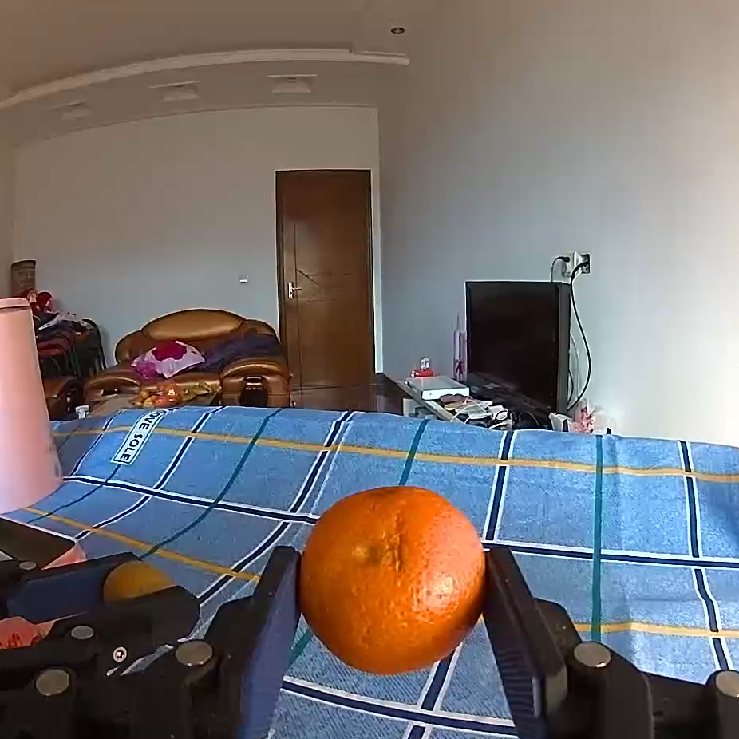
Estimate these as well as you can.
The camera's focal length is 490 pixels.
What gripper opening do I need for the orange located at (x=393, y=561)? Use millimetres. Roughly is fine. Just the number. 42
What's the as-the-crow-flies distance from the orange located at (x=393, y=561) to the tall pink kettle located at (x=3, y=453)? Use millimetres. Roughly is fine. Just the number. 483
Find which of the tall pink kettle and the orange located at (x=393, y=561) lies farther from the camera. tall pink kettle
